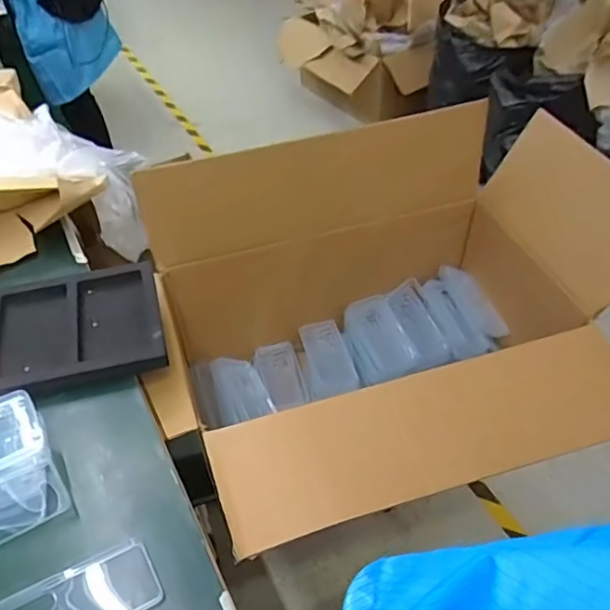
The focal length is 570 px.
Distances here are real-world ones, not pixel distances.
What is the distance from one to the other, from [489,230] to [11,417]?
87.3cm

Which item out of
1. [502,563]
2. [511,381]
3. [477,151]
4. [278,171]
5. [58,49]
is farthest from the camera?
[58,49]

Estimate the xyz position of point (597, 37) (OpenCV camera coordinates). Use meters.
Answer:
(0.742, -0.669, 1.574)

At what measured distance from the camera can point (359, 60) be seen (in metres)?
2.447

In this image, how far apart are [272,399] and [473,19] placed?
155.1 cm

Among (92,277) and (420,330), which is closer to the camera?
(92,277)

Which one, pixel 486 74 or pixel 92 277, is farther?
pixel 486 74

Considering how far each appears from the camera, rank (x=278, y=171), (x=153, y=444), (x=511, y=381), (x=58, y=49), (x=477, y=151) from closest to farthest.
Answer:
(x=153, y=444)
(x=511, y=381)
(x=477, y=151)
(x=278, y=171)
(x=58, y=49)

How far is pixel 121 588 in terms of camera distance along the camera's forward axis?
573 mm

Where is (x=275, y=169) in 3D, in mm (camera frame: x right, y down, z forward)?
(-61, -264, 1175)

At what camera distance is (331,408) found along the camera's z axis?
850 millimetres

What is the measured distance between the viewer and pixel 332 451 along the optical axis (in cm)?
81.9

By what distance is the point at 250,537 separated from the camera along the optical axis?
2.308 ft

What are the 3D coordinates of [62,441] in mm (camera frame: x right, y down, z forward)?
(-312, 176, 701)

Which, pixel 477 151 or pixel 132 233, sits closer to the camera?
pixel 477 151

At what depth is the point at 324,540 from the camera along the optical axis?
1.339 meters

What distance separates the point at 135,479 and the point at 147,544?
0.278 ft

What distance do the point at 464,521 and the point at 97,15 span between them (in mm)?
1883

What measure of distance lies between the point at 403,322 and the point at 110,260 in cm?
71.1

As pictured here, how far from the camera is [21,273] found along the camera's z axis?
0.957 meters

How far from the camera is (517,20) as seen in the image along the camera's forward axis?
187.4 centimetres

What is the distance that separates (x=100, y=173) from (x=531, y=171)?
76.2 cm

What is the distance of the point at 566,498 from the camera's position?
5.421 feet
